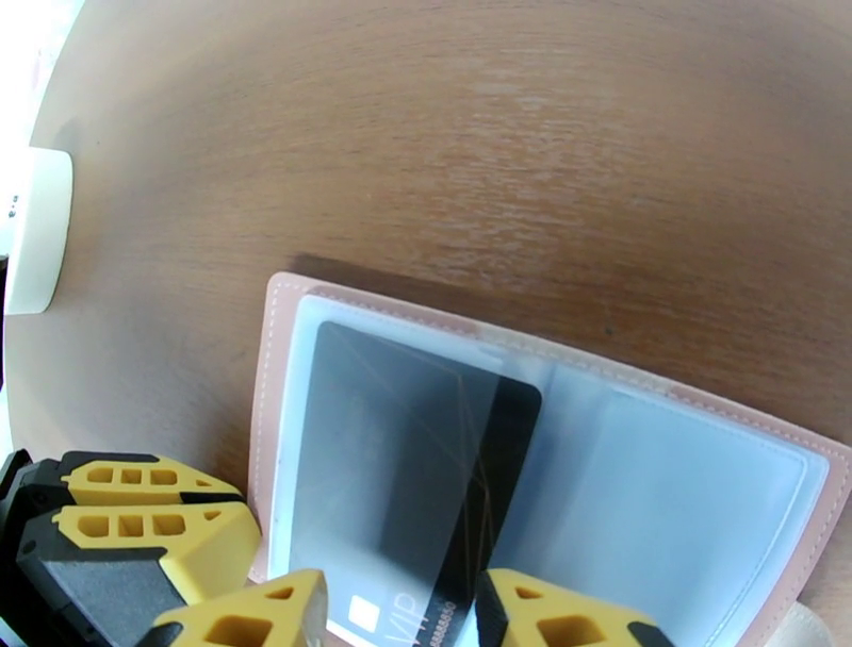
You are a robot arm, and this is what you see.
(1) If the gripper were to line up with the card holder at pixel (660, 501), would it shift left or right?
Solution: Right.
